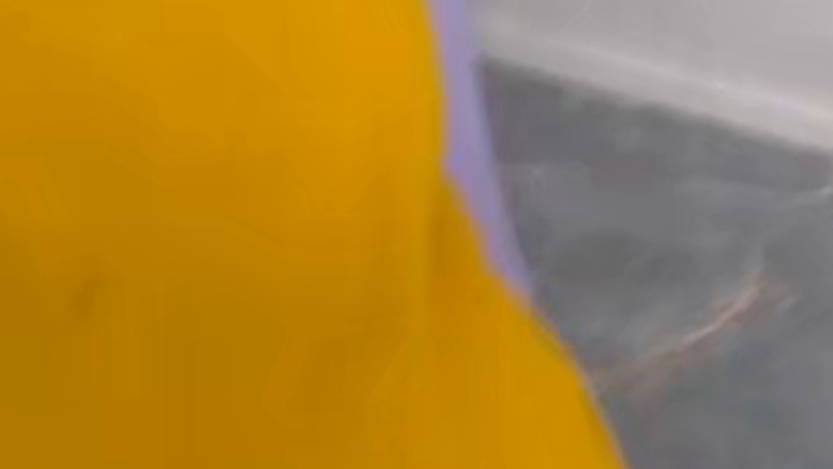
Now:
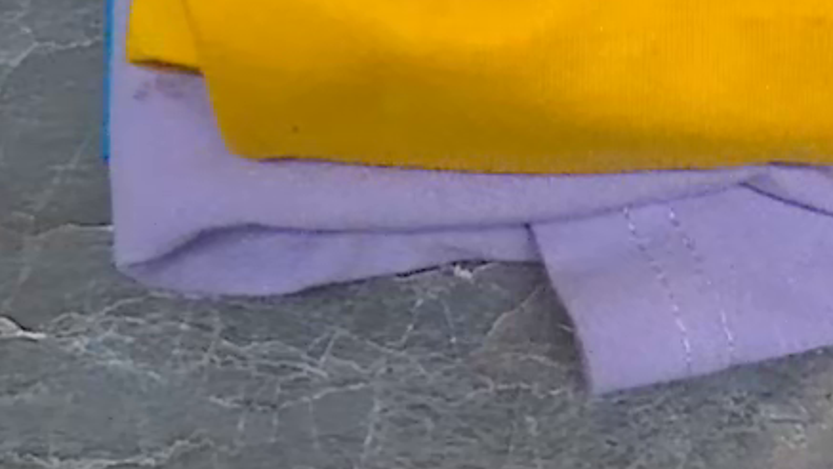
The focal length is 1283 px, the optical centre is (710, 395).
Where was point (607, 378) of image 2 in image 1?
out of view
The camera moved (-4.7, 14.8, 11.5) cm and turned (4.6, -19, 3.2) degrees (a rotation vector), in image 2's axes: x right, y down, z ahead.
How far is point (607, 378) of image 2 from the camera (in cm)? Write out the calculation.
Match in image 1: out of view, so can't triangulate
Depth by eye: about 18.5 cm
